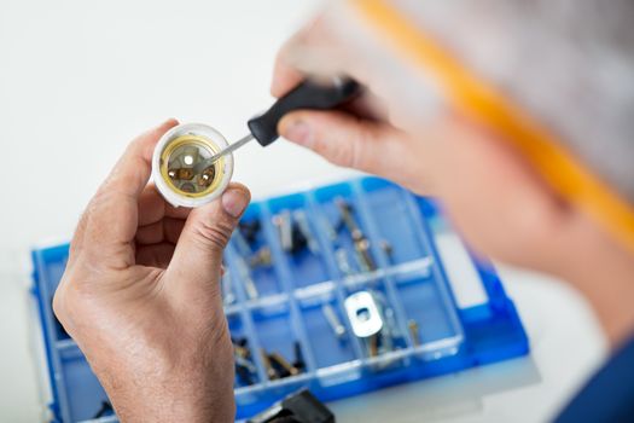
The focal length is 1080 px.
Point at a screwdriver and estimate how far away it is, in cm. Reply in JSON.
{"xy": [286, 105], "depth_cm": 57.8}
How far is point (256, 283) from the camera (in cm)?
85.1
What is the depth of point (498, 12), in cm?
41.9
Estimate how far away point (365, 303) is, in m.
0.813
